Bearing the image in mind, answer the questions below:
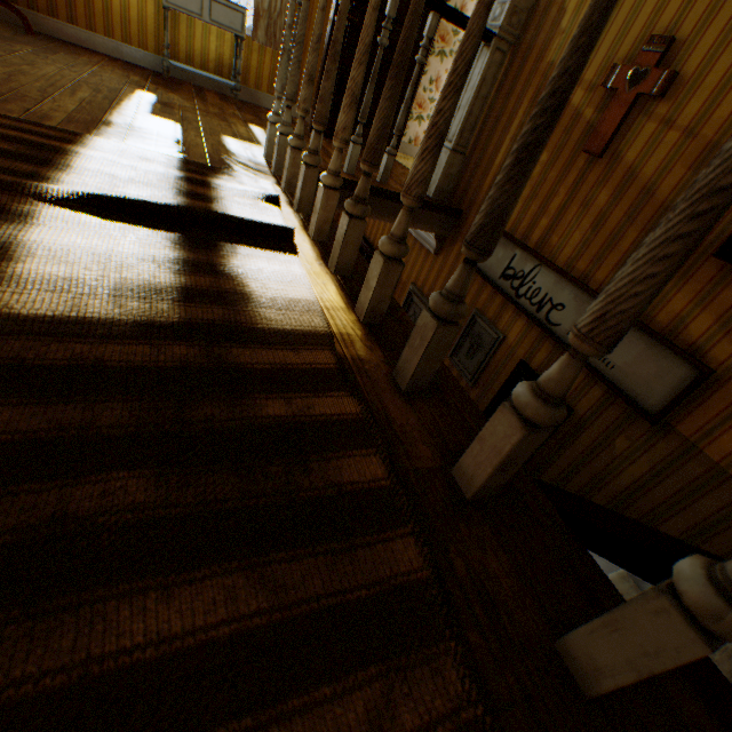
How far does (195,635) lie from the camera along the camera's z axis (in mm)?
452

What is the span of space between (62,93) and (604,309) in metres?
3.31

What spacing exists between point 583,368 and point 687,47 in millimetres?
1875

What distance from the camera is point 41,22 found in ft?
12.5

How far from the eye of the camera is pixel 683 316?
6.68ft

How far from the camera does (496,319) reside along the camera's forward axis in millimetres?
3209

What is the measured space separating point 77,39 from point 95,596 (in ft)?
19.4

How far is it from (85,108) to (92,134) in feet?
1.89

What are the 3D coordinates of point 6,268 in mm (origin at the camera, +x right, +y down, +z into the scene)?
(-853, -232, 868)

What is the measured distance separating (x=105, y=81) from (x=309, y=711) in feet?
14.0

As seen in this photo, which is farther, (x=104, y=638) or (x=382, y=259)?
(x=382, y=259)

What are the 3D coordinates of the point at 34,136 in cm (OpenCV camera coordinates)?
(-138, -96, 153)

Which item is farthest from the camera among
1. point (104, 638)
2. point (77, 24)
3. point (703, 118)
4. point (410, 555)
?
point (77, 24)

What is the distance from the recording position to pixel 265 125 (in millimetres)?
3855

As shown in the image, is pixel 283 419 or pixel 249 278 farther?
pixel 249 278

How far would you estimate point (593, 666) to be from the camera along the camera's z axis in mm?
558

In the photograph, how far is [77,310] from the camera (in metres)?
0.83

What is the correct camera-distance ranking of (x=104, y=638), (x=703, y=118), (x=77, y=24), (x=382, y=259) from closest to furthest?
(x=104, y=638)
(x=382, y=259)
(x=703, y=118)
(x=77, y=24)

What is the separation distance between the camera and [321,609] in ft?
1.72

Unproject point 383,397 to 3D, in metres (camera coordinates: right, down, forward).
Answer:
(0.05, 0.08, 0.98)

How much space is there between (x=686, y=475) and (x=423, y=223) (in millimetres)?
2790

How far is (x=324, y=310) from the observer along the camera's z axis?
124 cm

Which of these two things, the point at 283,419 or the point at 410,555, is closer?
the point at 410,555
